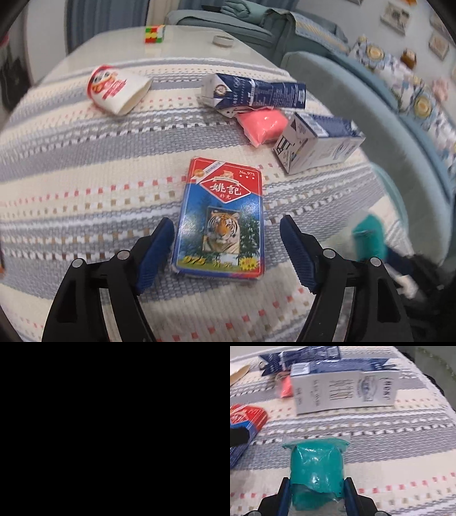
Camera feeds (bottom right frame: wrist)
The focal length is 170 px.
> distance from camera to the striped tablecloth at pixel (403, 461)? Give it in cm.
~16 cm
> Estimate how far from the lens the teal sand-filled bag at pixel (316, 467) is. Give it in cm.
~12 cm
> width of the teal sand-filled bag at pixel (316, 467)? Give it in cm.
~4 cm
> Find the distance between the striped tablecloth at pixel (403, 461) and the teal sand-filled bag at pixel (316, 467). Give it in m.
~0.10 m
